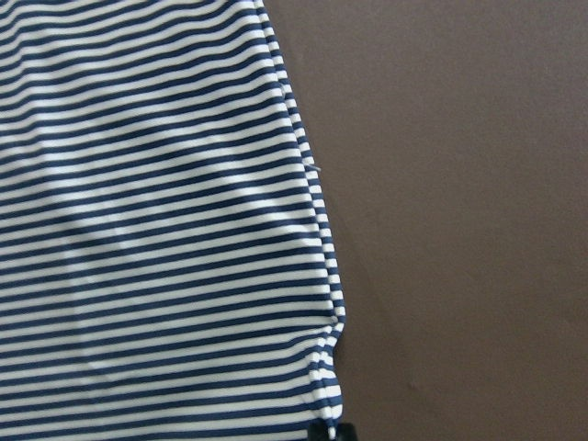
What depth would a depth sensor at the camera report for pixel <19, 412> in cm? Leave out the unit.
18.7
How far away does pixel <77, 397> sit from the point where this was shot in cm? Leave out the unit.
18.5
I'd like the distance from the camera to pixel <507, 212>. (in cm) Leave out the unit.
17.2
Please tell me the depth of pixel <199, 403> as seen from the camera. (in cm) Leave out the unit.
17.7
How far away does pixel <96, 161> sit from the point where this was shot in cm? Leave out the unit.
19.1
